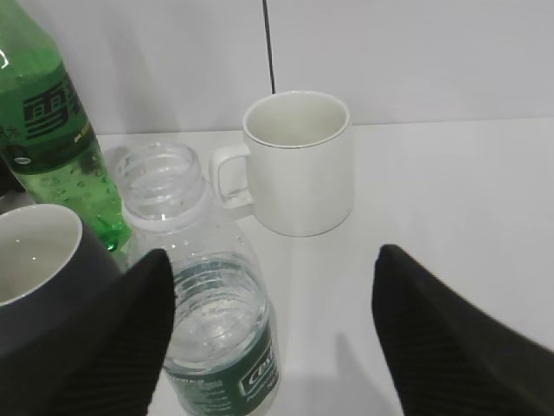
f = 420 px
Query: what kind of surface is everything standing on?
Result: a smooth white tabletop
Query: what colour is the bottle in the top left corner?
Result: green
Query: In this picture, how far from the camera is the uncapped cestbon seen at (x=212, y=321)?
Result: 7 in
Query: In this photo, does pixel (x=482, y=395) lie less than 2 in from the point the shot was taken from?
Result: No
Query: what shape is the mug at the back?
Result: it's a round cup that tapers a little toward the bottom, with a handle on its left side.
